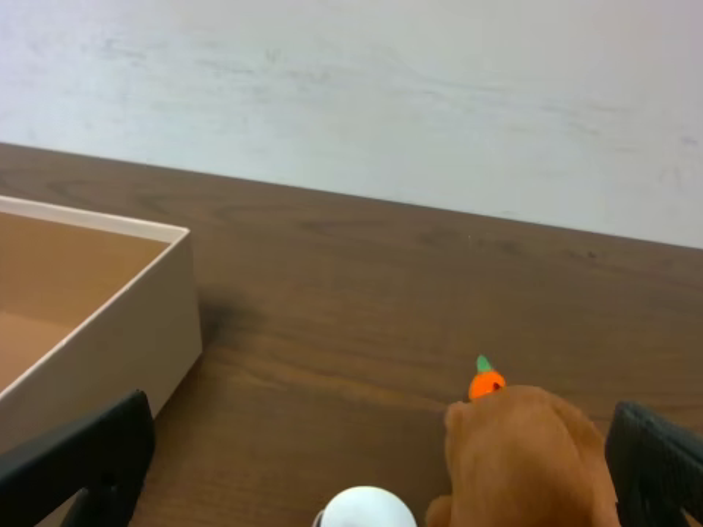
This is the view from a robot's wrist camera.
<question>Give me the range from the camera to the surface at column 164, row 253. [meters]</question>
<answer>0.276 meters.</answer>
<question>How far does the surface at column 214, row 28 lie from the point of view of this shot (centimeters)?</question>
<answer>54.5 centimeters.</answer>
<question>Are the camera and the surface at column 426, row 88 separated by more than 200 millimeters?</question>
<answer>Yes.</answer>
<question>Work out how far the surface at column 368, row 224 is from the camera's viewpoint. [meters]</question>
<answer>0.545 meters.</answer>
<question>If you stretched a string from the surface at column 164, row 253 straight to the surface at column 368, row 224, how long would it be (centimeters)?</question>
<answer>30.0 centimeters.</answer>
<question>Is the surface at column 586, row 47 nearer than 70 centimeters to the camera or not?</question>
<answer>Yes.</answer>
